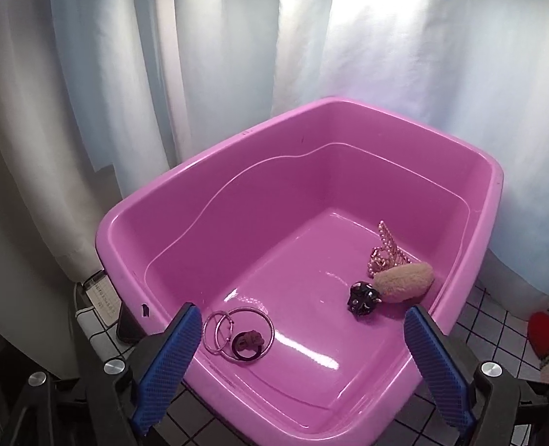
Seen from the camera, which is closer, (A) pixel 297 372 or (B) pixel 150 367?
(B) pixel 150 367

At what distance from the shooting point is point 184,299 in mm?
321

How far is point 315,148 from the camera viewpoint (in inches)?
15.43

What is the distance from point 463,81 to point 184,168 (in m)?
0.342

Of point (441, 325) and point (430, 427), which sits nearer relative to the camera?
point (441, 325)

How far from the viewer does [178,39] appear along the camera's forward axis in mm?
332

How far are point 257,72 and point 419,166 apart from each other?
0.300 m

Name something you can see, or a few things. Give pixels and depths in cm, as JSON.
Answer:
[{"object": "glossy pink plastic tub", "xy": [254, 173], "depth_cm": 33.4}]

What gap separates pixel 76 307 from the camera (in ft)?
1.286

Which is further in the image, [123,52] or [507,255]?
[507,255]

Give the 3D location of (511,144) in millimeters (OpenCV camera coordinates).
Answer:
(288, -99, 271)

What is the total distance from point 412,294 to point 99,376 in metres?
0.329

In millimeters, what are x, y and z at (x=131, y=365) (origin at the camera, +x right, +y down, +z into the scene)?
(-44, 42, 74)

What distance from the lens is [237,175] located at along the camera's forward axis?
12.42 inches

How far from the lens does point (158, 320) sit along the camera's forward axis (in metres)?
0.155

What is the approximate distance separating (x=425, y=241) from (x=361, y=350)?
180 millimetres

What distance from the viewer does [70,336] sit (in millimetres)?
456

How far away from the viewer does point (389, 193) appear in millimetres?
394
